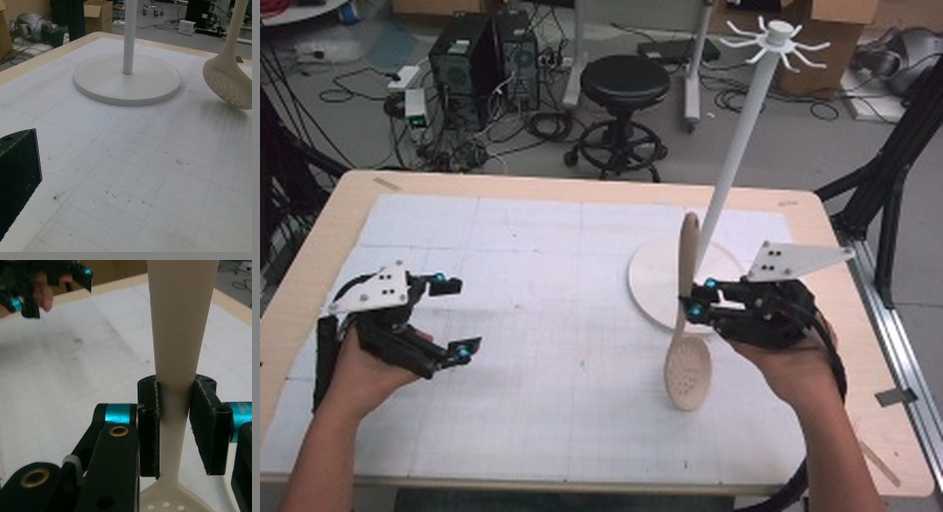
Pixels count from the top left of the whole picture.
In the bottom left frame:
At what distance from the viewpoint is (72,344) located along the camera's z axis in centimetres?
46.9

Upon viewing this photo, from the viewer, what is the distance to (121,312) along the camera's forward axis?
536 mm

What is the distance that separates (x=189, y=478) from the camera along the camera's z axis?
0.264 metres

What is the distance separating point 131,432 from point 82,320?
0.501m

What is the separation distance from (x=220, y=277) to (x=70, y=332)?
2127 mm

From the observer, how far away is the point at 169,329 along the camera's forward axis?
7.7cm

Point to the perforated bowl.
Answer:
[170, 501]

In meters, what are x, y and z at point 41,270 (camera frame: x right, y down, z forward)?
(-0.121, -0.166, 0.342)

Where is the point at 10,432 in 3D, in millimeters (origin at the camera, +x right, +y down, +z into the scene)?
(-162, 66, 339)

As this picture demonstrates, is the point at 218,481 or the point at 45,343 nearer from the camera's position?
the point at 218,481

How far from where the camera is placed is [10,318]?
0.557 meters

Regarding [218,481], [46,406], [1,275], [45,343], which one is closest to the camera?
[218,481]

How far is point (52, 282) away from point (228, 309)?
15.61 inches

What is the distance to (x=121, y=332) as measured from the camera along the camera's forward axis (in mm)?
485

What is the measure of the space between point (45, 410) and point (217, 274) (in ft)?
7.777

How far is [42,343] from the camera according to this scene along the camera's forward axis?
1.572 feet

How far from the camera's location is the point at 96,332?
493 millimetres
